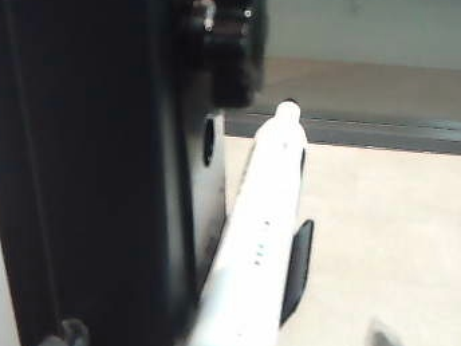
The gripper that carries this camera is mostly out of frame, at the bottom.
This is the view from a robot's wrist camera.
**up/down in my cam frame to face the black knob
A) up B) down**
A

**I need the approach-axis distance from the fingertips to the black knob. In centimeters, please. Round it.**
2 centimeters

